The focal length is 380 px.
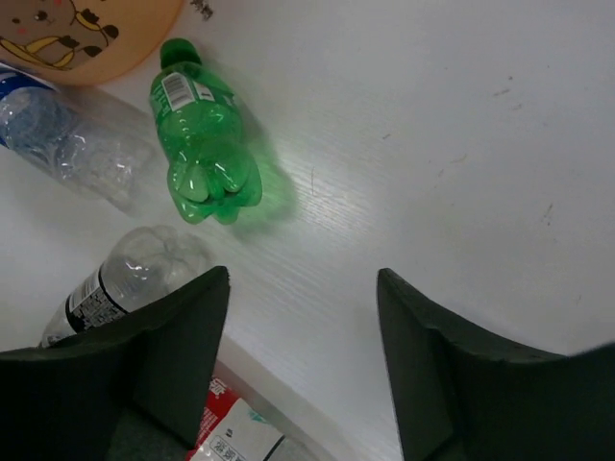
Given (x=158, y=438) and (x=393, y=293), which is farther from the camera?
(x=393, y=293)

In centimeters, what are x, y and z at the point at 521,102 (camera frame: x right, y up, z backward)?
(13.6, 8.3, -24.7)

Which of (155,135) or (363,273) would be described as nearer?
(363,273)

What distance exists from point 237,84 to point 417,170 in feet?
0.53

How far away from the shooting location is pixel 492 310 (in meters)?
0.24

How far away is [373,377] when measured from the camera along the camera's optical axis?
0.26 m

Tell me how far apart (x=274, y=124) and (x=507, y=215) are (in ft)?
0.59

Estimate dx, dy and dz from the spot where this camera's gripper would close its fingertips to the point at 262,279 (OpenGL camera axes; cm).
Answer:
(-3.4, -2.0, -13.7)

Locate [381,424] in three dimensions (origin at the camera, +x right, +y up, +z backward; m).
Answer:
(0.044, -0.132, -0.251)

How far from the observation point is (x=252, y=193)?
25.7 cm

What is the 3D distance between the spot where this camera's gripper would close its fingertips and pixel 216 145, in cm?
13.1

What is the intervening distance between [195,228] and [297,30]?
17.9 centimetres

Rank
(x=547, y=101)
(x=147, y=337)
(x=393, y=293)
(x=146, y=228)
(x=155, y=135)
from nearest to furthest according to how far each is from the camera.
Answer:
(x=147, y=337)
(x=393, y=293)
(x=547, y=101)
(x=146, y=228)
(x=155, y=135)

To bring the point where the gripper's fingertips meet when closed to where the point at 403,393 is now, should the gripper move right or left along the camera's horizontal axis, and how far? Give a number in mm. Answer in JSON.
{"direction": "right", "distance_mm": 30}

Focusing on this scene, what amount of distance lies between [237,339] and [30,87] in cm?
27.3

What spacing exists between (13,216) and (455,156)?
0.41 m

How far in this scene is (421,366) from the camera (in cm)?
8.6

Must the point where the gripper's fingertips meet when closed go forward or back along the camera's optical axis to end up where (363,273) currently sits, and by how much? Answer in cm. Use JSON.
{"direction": "forward", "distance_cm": 11.6}

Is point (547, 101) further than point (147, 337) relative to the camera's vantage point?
Yes

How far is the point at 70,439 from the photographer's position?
0.06 m

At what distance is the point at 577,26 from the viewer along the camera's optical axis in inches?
9.54

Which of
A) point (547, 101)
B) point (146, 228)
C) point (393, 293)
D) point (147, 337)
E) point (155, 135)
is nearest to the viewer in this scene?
point (147, 337)

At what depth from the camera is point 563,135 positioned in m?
0.24

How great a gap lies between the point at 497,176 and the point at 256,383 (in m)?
0.22

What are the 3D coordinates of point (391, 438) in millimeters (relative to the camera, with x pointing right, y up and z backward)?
(50, -140, -248)

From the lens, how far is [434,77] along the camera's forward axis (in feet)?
0.87

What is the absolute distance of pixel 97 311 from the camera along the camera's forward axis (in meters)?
0.26
